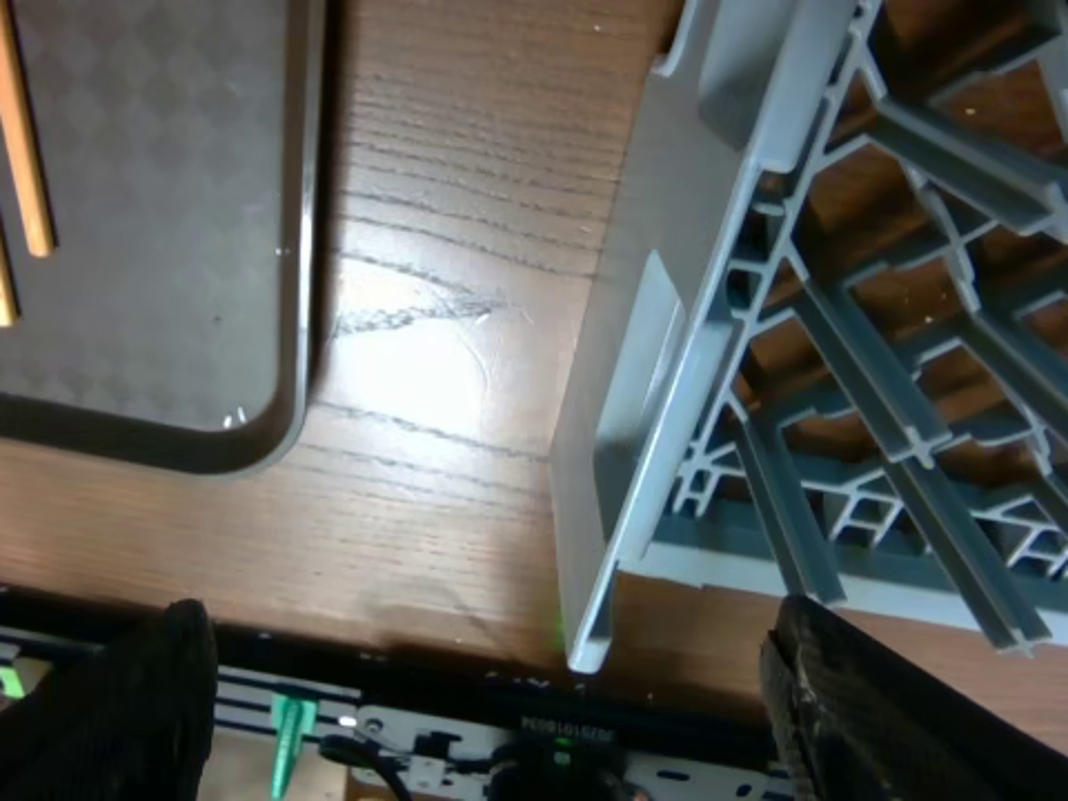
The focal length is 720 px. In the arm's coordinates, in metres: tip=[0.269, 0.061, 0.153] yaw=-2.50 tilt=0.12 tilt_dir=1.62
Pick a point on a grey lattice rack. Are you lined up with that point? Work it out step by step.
Grey lattice rack: at (1051, 557)
Where the gripper would land: (517, 245)
Error right in the image ≈ 0.200 m
Error up in the image ≈ -0.105 m
Image right, in the arm's axes = (cos(yaw), sin(yaw)) = (cos(-2.50), sin(-2.50)) = (-0.801, -0.598)
Image up, in the arm's axes = (-sin(yaw), cos(yaw)) = (0.598, -0.801)
Move = error right * image right + error up * image up = 0.200 * (-0.801, -0.598) + (-0.105) * (0.598, -0.801) = (-0.223, -0.035) m
New position = tip + move = (0.269, 0.061) + (-0.223, -0.035) = (0.046, 0.026) m
Distance to move = sqrt((-0.223)^2 + (-0.035)^2) = 0.226 m
Lined up (within 0.02 m)? 0.226 >= 0.02, so no
